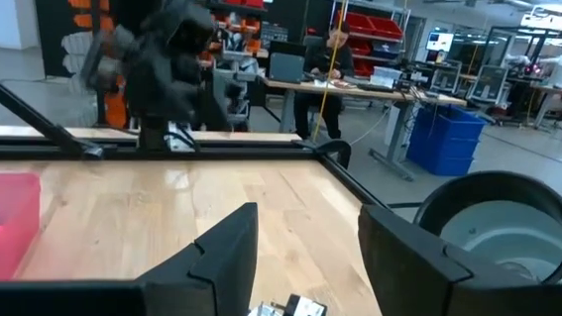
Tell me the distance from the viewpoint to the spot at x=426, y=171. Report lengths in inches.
The spot at x=426, y=171 sits about 120.8 in away.

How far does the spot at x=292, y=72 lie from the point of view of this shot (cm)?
Roughly 219.4 cm from the viewpoint.

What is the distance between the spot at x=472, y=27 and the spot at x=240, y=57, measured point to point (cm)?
Roughly 452.0 cm in a straight line.

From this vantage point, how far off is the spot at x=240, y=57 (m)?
Estimated at 2.139 m.

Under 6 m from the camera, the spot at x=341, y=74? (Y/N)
Y

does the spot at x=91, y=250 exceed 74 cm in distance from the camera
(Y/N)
N

